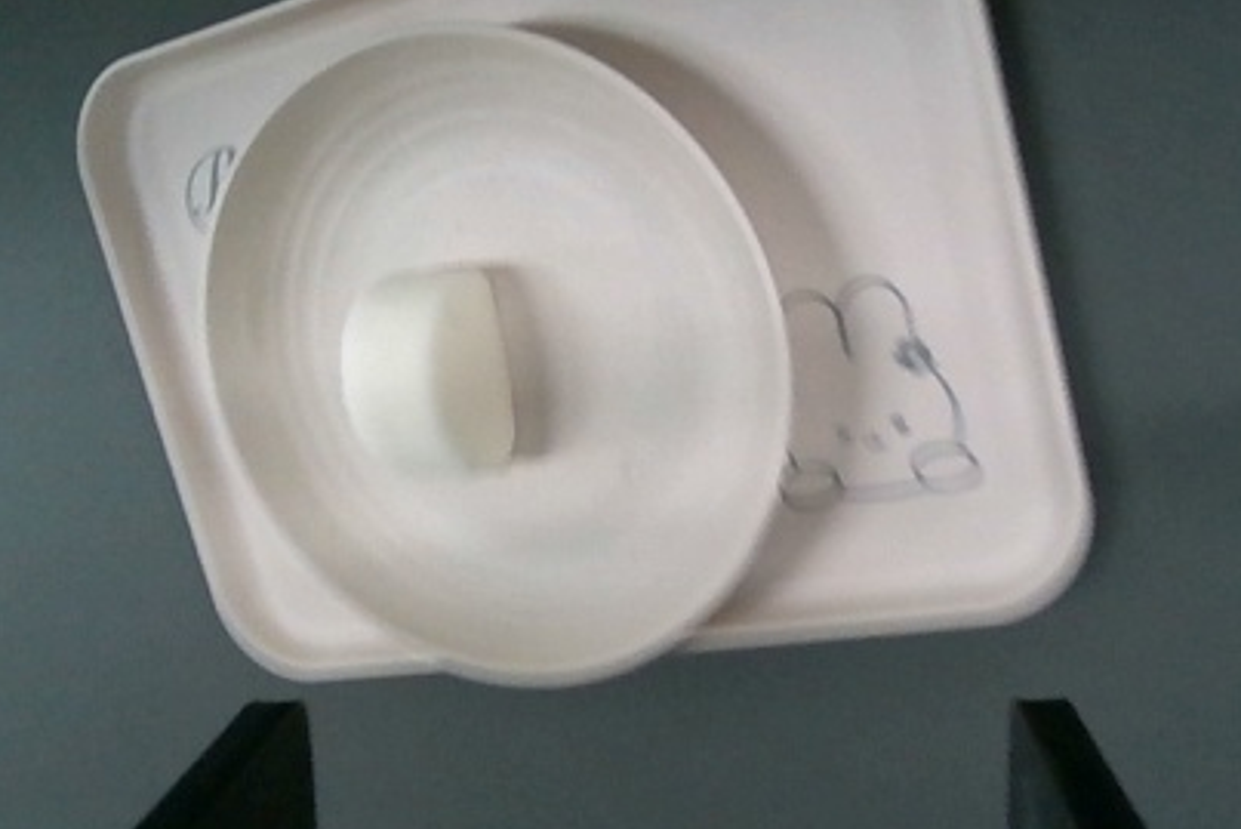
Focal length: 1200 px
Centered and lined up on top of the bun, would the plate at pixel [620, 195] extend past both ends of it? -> yes
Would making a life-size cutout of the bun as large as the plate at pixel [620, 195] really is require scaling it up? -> yes
